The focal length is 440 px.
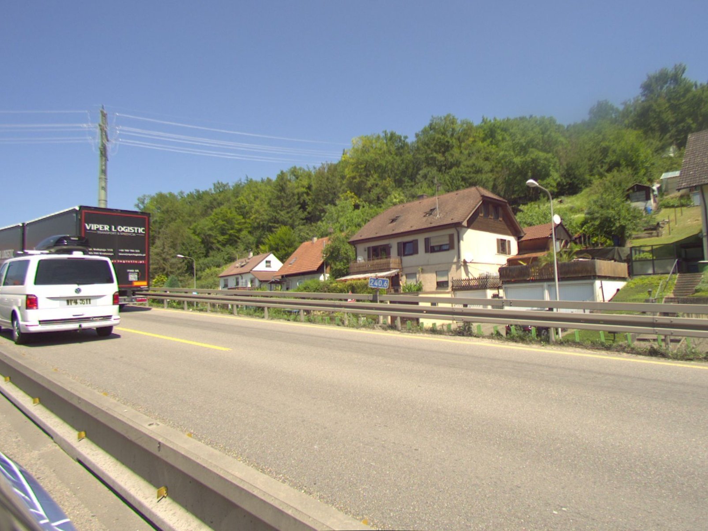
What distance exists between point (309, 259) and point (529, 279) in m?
29.8

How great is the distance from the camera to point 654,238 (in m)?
38.1

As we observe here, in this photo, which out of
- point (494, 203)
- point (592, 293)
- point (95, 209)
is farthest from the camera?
point (494, 203)

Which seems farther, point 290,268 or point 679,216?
point 290,268

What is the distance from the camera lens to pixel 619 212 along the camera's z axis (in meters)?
36.6

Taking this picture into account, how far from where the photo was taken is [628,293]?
26244 millimetres

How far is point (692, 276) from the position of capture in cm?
2619

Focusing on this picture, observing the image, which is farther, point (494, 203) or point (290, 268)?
point (290, 268)

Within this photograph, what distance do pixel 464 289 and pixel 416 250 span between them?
21.4 ft

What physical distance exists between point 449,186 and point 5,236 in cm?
5724

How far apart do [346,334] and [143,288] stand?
15.2ft

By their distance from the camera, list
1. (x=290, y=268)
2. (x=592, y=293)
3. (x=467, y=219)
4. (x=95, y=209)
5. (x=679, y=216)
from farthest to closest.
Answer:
(x=290, y=268), (x=679, y=216), (x=467, y=219), (x=592, y=293), (x=95, y=209)

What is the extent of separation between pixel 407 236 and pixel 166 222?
22.4 m

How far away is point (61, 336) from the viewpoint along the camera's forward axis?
27.6ft

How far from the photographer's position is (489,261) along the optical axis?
35.8m

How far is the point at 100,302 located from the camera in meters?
8.95

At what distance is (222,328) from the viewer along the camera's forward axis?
12692 mm

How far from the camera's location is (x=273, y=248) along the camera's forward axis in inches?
3028

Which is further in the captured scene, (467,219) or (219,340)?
(467,219)

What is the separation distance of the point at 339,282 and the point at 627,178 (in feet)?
110

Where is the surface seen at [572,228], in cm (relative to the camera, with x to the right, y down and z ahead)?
(1960, -325, 3859)

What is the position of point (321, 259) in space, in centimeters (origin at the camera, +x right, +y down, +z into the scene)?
(-321, -55, 4564)

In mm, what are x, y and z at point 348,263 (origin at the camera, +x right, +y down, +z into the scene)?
(-454, -154, 46077)
